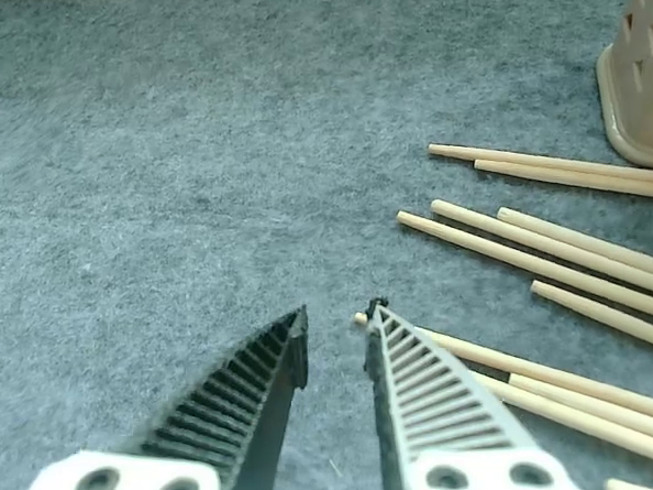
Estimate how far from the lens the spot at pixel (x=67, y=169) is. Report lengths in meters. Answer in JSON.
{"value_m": 0.266}

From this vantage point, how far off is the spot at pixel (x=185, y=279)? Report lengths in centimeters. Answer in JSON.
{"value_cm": 21.5}

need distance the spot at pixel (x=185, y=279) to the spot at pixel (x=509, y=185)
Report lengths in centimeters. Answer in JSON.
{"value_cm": 14.2}

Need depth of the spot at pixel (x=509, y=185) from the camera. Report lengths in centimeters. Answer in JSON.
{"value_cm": 20.5}

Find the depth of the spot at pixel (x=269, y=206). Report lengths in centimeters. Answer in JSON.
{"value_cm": 22.5}

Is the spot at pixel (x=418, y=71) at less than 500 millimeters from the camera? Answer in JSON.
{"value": true}

